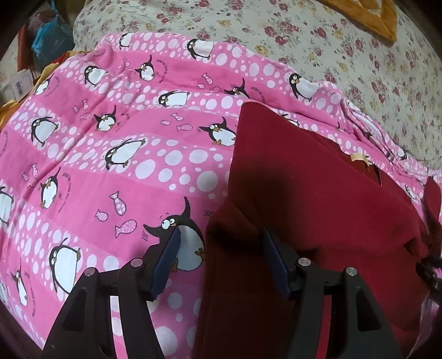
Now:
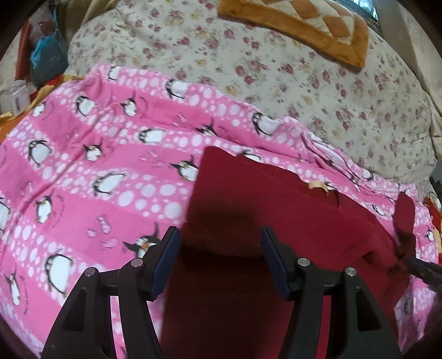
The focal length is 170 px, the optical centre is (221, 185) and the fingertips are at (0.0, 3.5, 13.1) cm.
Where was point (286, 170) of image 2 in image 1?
[327, 138]
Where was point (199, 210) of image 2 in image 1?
[241, 180]
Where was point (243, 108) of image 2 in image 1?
[279, 68]
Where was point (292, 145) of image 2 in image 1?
[331, 112]
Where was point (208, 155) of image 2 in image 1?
[247, 113]
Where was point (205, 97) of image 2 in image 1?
[234, 56]
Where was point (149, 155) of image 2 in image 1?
[173, 118]
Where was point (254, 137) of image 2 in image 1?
[291, 100]
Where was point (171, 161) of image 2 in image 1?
[200, 123]
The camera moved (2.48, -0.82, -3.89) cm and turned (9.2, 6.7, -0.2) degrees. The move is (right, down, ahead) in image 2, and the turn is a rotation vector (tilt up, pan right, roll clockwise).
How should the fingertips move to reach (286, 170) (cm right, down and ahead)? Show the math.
Same point in image 1: (327, 138)
Lens distortion: too large to triangulate
Estimated depth ≈ 29.1 cm
Right of the camera ≈ 11.9 cm
Down from the camera ≈ -2.7 cm
From the fingertips = (right, down, depth) - fingertips = (11.9, -2.7, 29.1) - (0.0, 3.5, 13.1) = (11.9, -6.2, 16.0) cm
Would closing now pinch that exact spot? no
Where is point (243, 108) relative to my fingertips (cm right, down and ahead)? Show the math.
Same point in image 1: (279, 68)
Lens distortion: too large to triangulate
Estimated depth ≈ 29.5 cm
Right of the camera ≈ 4.3 cm
Down from the camera ≈ -14.4 cm
From the fingertips = (right, down, depth) - fingertips = (4.3, -14.4, 29.5) - (0.0, 3.5, 13.1) = (4.3, -17.9, 16.4) cm
Would closing now pinch that exact spot? no
